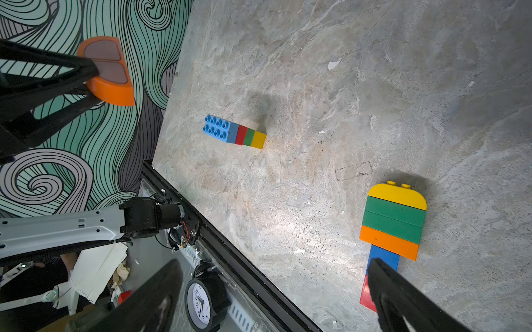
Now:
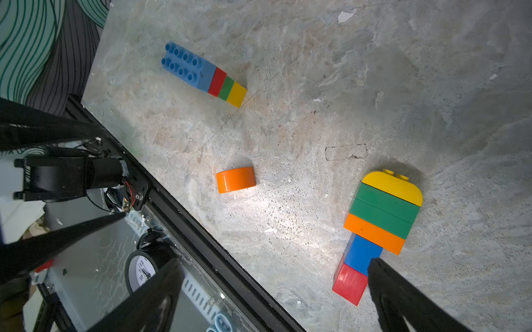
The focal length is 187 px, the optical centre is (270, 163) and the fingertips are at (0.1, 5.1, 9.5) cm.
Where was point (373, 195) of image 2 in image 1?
[380, 206]
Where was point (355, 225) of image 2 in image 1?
[370, 236]
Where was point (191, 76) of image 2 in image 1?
[222, 135]
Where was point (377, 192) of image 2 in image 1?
[383, 203]
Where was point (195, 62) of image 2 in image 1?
[223, 125]
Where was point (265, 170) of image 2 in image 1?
[287, 197]
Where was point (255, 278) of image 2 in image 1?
[291, 299]
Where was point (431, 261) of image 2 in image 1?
[458, 266]
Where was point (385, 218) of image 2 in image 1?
[396, 226]
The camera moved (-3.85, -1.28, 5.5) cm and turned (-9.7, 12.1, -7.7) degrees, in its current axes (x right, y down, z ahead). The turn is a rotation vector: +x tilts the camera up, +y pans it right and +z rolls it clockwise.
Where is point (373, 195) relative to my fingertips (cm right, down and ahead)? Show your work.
Match in image 1: (380, 206)
Lens distortion: small
Without the rotation = (380, 206) rotated by (9.7, -12.1, 7.7) degrees = (326, 181)
Shift in x = 326 - 373 = -47 px
Pixels from centre = 326 - 270 = 56 px
Depth = (focal length * move right - pixels from centre * move ahead) / shift = (187 * (-3.85) - 56 * 5.5) / (-47) = (-719.95 - 308) / (-47) = -1027.95 / (-47) = 21.9 cm
Right of the camera ~ 12.0 cm
Down from the camera ~ 3.5 cm
Offset = (right, down, depth) - fingertips = (12.0, 3.5, 21.9) - (0.1, 5.1, 9.5) = (11.9, -1.6, 12.4) cm
Between the fingers? no
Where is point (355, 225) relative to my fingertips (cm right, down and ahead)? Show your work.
Match in image 1: (370, 236)
Lens distortion: small
Without the rotation = (370, 236) rotated by (9.7, -12.1, 7.7) degrees = (313, 206)
Shift in x = 313 - 355 = -42 px
Pixels from centre = 313 - 270 = 43 px
Depth = (focal length * move right - pixels from centre * move ahead) / shift = (187 * (-3.85) - 43 * 5.5) / (-42) = (-719.95 - 236.5) / (-42) = -956.45 / (-42) = 22.8 cm
Right of the camera ~ 10.3 cm
Down from the camera ~ 7.1 cm
Offset = (right, down, depth) - fingertips = (10.3, 7.1, 22.8) - (0.1, 5.1, 9.5) = (10.2, 2.0, 13.3) cm
Between the fingers? no
